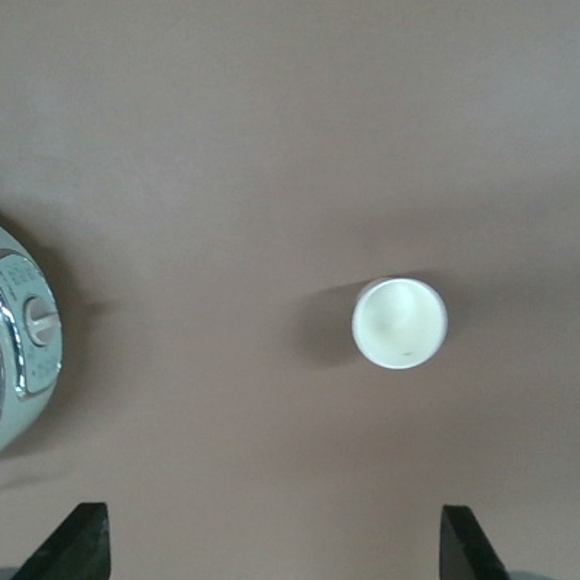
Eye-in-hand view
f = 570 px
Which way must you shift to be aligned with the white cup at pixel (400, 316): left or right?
right
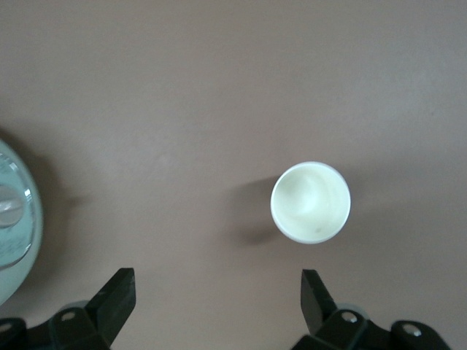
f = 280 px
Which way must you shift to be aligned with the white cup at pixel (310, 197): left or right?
right
